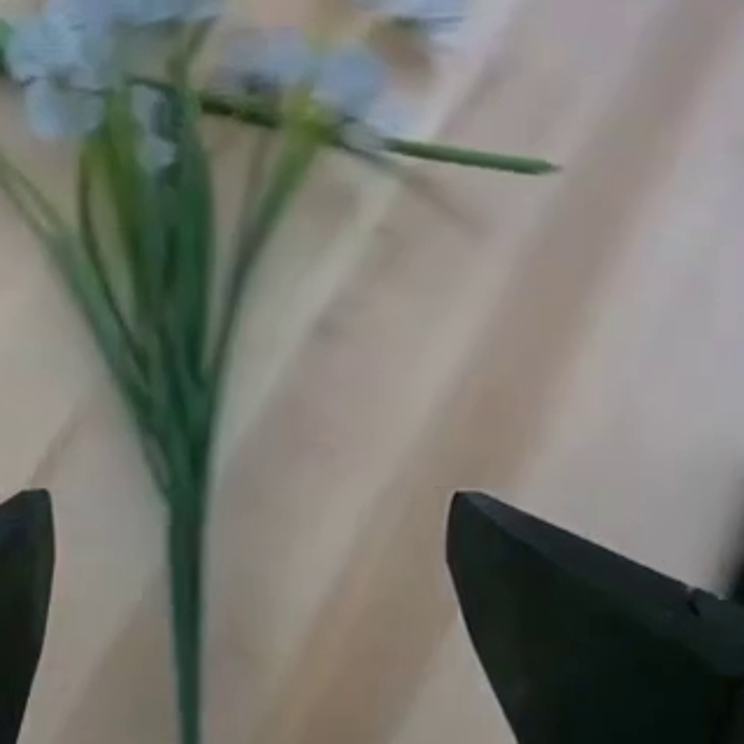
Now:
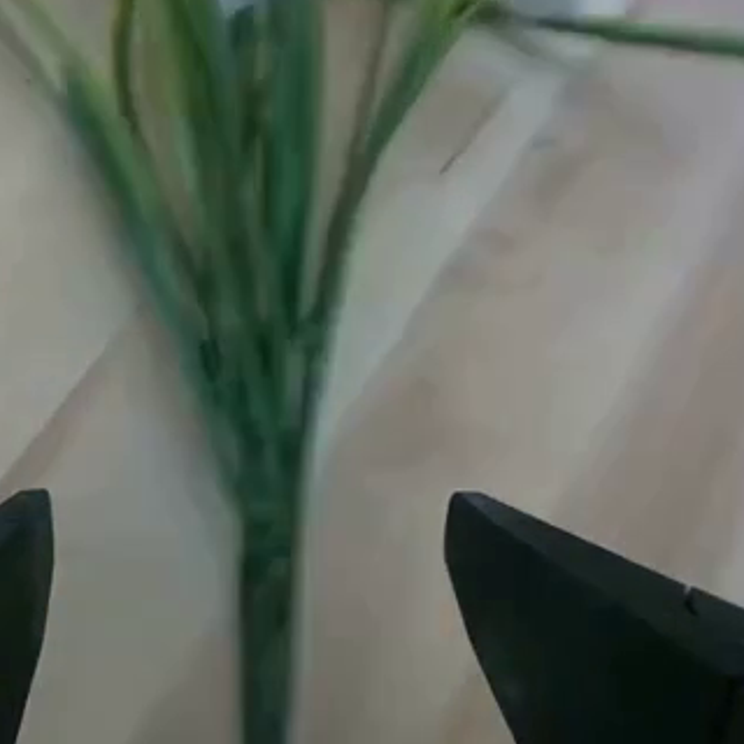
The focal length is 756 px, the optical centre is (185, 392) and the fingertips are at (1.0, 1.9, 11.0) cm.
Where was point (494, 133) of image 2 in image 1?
[351, 222]
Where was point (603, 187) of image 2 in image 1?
[426, 257]
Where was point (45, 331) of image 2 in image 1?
[43, 394]
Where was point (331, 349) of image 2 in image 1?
[224, 391]
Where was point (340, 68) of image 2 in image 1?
[239, 187]
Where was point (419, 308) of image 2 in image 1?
[294, 355]
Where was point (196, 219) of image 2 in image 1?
[134, 314]
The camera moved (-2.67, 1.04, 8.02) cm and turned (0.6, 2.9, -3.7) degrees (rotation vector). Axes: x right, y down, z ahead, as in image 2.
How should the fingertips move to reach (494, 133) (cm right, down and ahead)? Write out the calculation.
Same point in image 1: (351, 222)
Lens distortion: small
With the camera's turn undone = (351, 222) rotated by (-0.6, -2.9, 3.7) degrees = (321, 242)
Parallax in x = 321 - 494 = -173 px
Pixels from centre = 321 - 185 = 136 px
Depth = (focal length * move right - pixels from centre * move ahead) / parallax = (756 * (-2.67) - 136 * 8.02) / (-173) = (-2018.52 - 1090.72) / (-173) = -3109.24 / (-173) = 18.0 cm
Right of the camera = (x - centre x) * depth / focal length = (494 - 185) * 18.0 / 756 = 7.4 cm
Down from the camera = (y - centre y) * depth / focal length = (133 - 392) * 18.0 / 756 = -6.2 cm
Offset = (right, down, depth) - fingertips = (7.4, -6.2, 18.0) - (1.0, 1.9, 11.0) = (6.4, -8.1, 7.0) cm
Between the fingers? no
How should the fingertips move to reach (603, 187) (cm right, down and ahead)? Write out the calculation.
Same point in image 1: (426, 257)
Lens distortion: small
With the camera's turn undone = (426, 257) rotated by (-0.6, -2.9, 3.7) degrees = (392, 281)
Parallax in x = 392 - 603 = -211 px
Pixels from centre = 392 - 185 = 207 px
Depth = (focal length * move right - pixels from centre * move ahead) / parallax = (756 * (-2.67) - 207 * 8.02) / (-211) = (-2018.52 - 1660.14) / (-211) = -3678.66 / (-211) = 17.4 cm
Right of the camera = (x - centre x) * depth / focal length = (603 - 185) * 17.4 / 756 = 9.6 cm
Down from the camera = (y - centre y) * depth / focal length = (187 - 392) * 17.4 / 756 = -4.7 cm
Offset = (right, down, depth) - fingertips = (9.6, -4.7, 17.4) - (1.0, 1.9, 11.0) = (8.6, -6.6, 6.4) cm
Between the fingers? no
